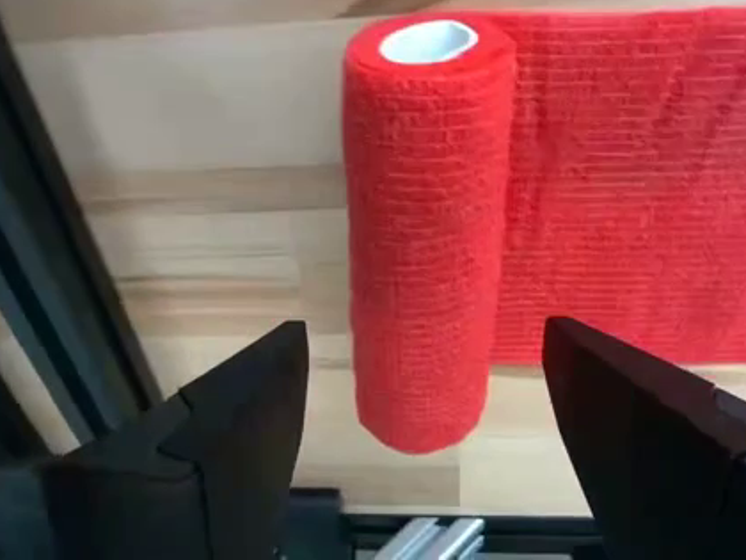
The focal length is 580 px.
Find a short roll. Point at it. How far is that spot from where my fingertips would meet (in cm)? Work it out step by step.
Where the fingertips would meet: pixel (432, 346), depth ~ 11.0 cm
Short roll: pixel (420, 223), depth ~ 10.7 cm
Ahead = object depth - fingertip depth = 10.7 - 11.0 = -0.3 cm
Right of the fingertips ~ -0.3 cm
Down from the fingertips ~ -2.3 cm
Distance = sqrt(ahead**2 + right**2 + down**2) = sqrt((-0.3)**2 + (-0.3)**2 + (-2.3)**2) = 2.3 cm
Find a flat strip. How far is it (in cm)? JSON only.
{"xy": [695, 187], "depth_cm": 14.2}
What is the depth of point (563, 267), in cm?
15.9
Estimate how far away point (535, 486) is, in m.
0.217
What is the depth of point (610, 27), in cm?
12.3
